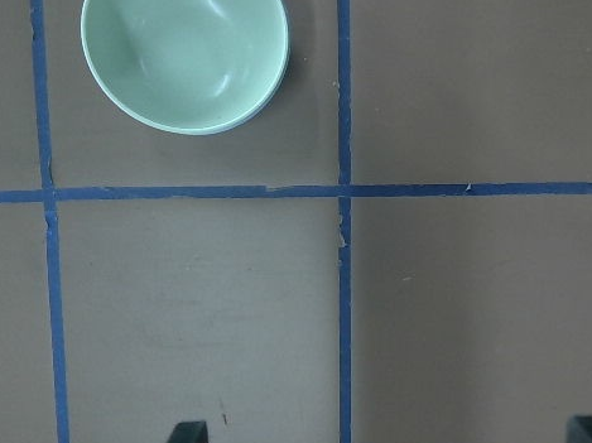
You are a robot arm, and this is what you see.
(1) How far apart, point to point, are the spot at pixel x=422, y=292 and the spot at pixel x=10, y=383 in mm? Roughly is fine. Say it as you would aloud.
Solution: three hundred fifty-seven millimetres
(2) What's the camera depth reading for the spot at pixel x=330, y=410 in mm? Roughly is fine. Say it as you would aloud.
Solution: five hundred millimetres
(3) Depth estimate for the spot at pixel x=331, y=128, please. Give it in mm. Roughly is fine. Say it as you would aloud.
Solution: four hundred seventy-two millimetres
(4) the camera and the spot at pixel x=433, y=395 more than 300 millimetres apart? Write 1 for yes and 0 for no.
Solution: 1
